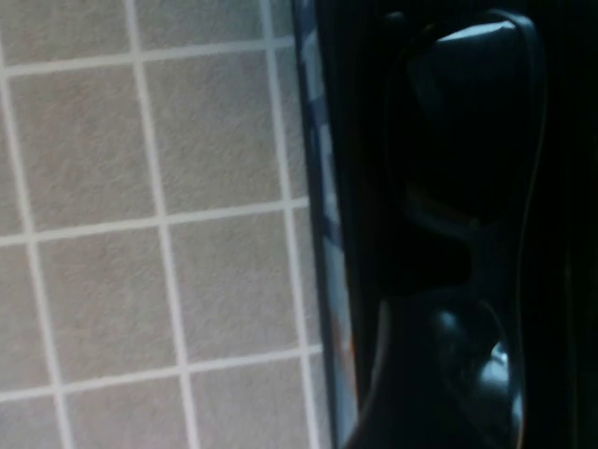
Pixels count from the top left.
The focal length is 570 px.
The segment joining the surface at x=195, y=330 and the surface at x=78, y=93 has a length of 8.2cm.
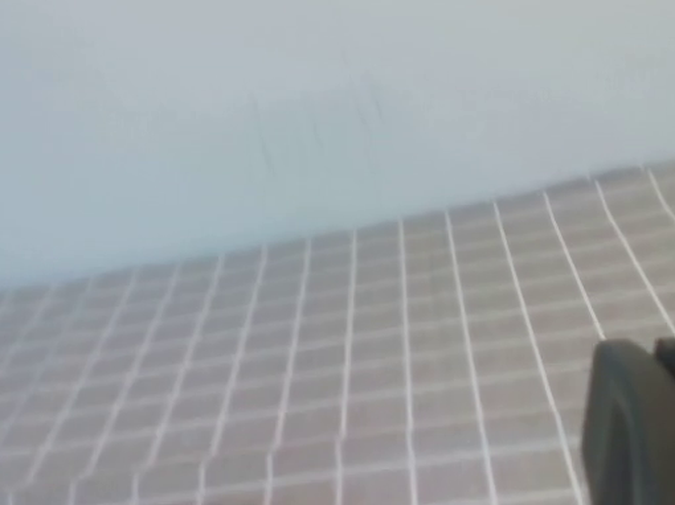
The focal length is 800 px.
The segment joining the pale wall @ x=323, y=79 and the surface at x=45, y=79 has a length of 27.1cm.
